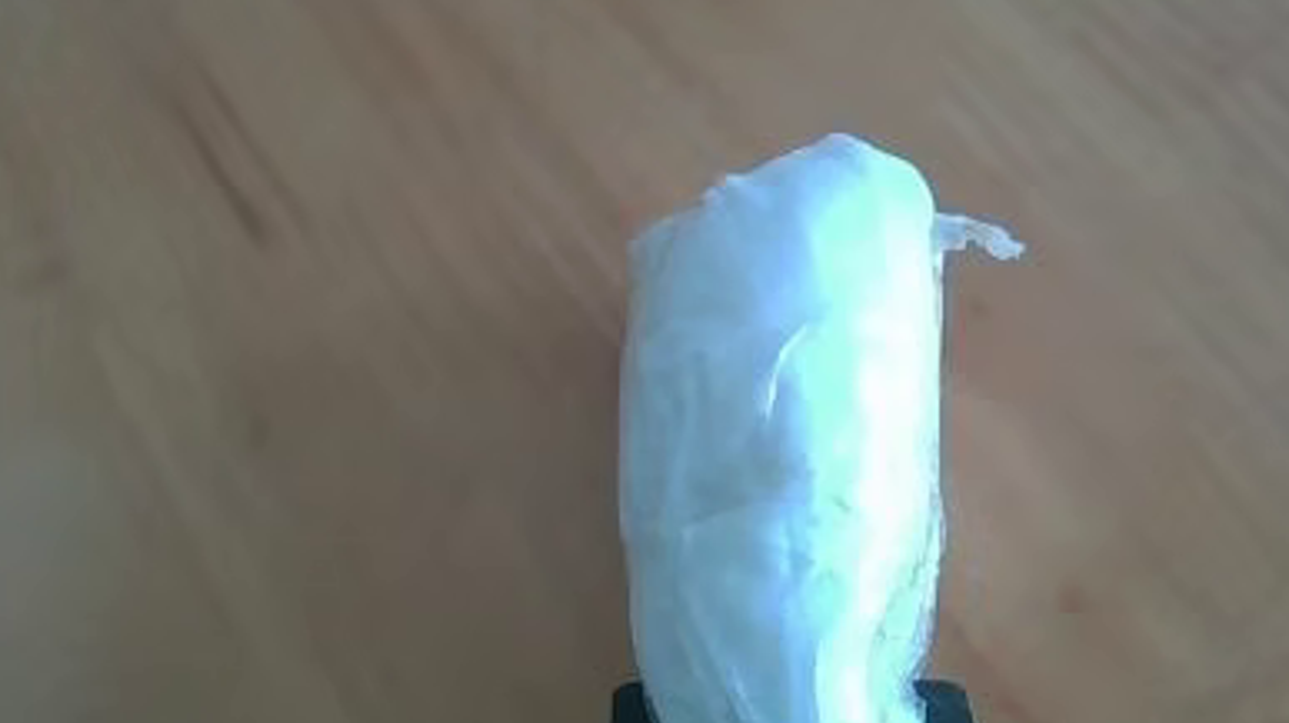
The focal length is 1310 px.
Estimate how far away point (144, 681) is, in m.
0.205
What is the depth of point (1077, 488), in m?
0.211
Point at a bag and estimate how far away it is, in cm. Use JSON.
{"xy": [791, 514], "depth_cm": 16.0}
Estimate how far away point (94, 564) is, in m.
0.214
